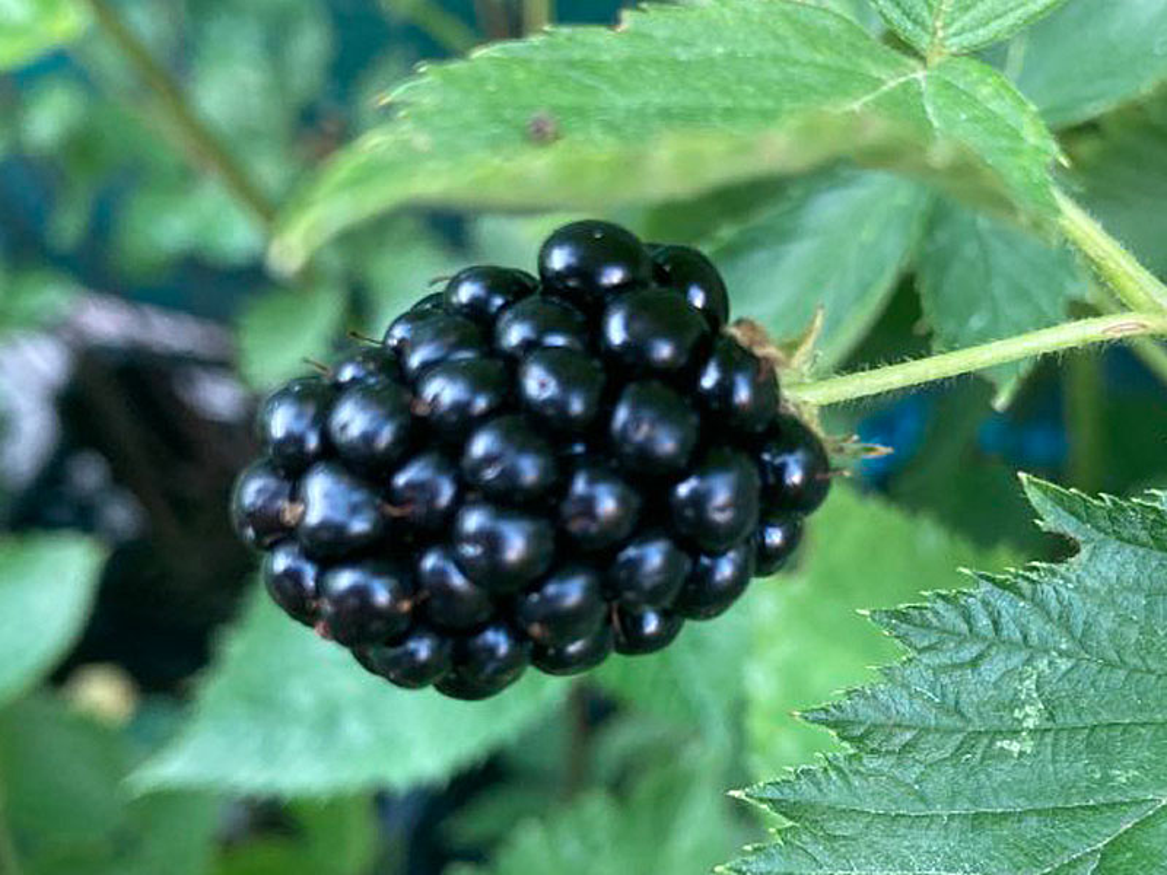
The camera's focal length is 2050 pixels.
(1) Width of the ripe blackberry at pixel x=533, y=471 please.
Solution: 2.1 centimetres.
